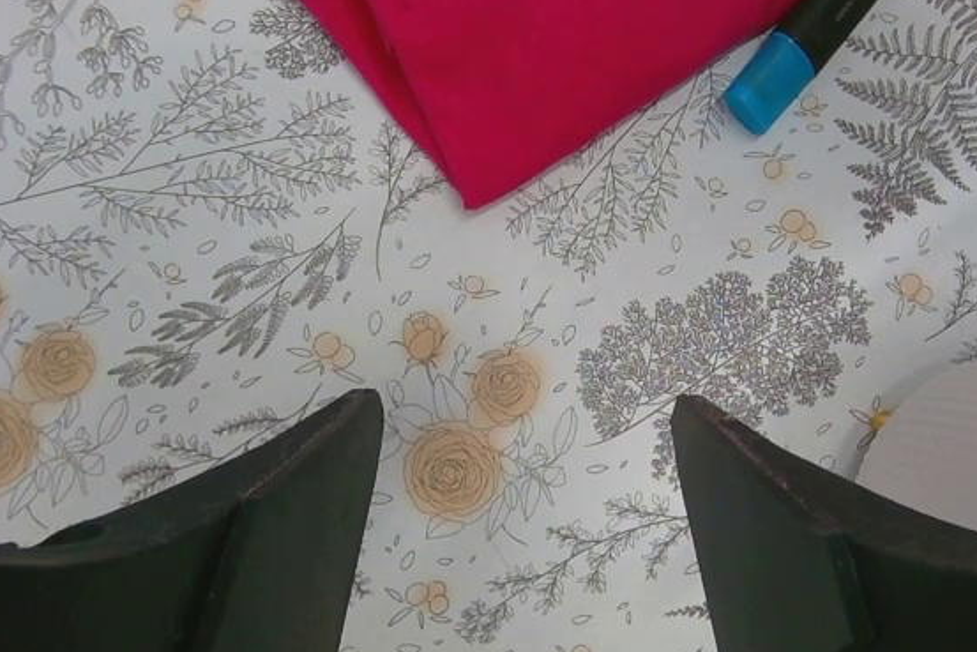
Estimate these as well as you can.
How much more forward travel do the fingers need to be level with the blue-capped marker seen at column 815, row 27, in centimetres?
18.9

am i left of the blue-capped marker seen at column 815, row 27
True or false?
true

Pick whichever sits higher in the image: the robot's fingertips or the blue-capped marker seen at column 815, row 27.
the blue-capped marker seen at column 815, row 27

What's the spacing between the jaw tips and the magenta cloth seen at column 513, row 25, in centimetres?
17.4

